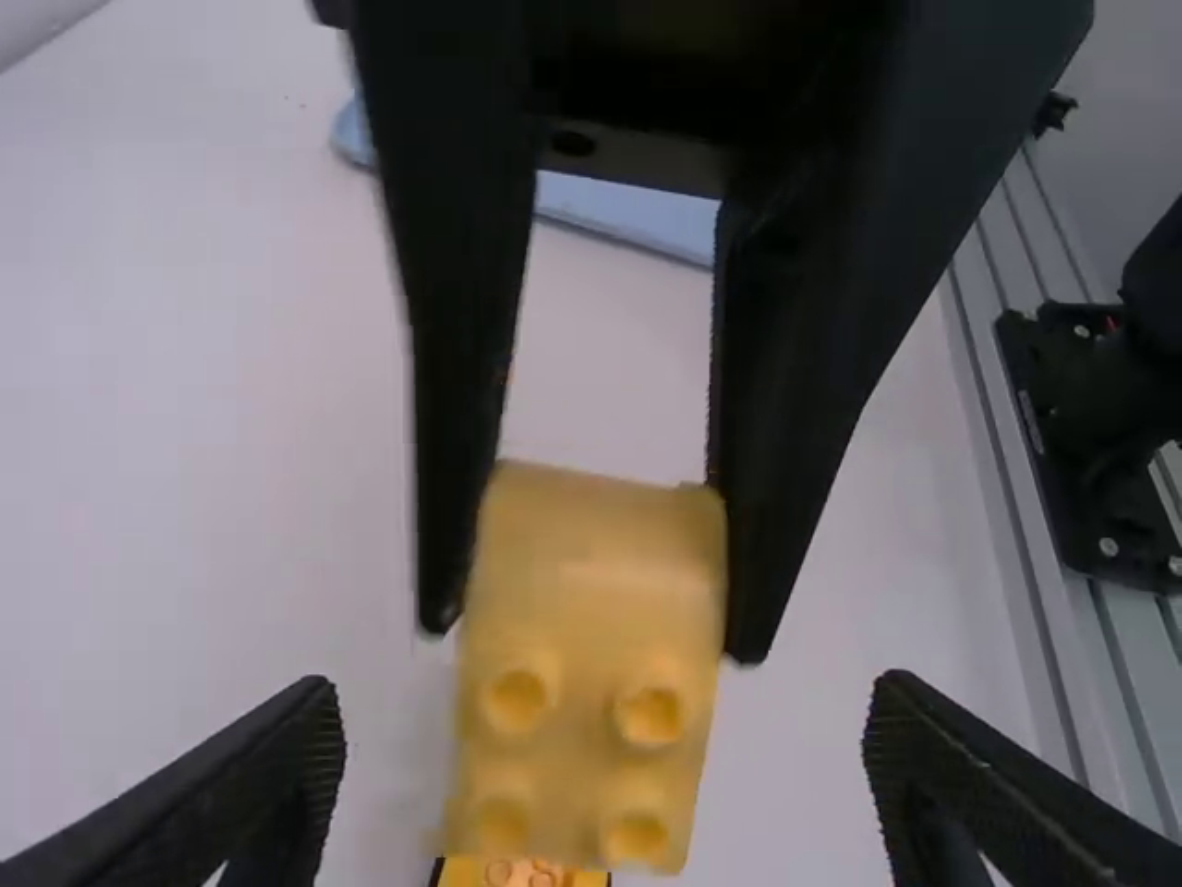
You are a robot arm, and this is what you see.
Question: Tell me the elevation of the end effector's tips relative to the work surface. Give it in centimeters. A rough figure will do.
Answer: 21 centimeters.

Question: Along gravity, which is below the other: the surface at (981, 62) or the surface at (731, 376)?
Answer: The surface at (731, 376).

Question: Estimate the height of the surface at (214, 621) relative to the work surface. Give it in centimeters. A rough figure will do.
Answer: 0 centimeters.

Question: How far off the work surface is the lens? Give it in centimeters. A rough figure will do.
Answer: 31 centimeters.

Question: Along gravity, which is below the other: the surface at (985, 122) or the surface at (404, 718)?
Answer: The surface at (404, 718).

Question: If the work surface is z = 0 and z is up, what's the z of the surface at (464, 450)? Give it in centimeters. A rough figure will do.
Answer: 24 centimeters.

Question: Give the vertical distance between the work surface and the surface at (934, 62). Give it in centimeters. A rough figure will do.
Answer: 28 centimeters.

